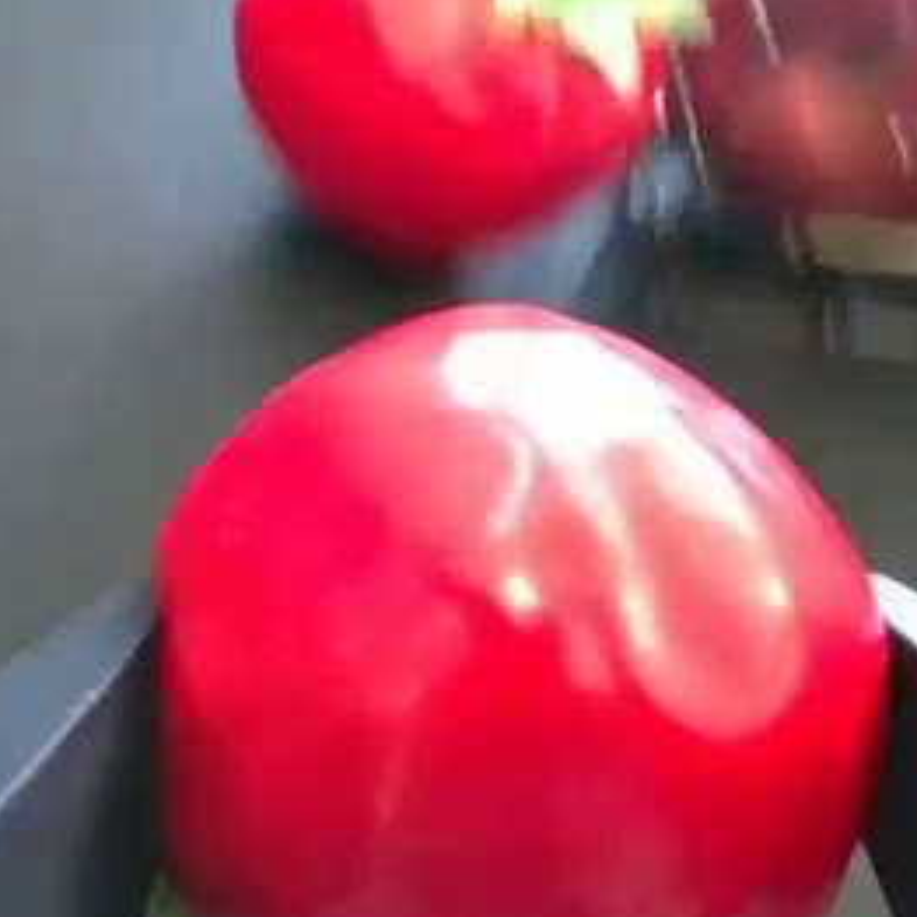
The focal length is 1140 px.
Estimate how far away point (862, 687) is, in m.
0.087
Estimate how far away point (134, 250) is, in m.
0.196
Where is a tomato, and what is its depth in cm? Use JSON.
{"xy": [519, 733], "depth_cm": 7.8}
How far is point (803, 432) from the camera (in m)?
0.209
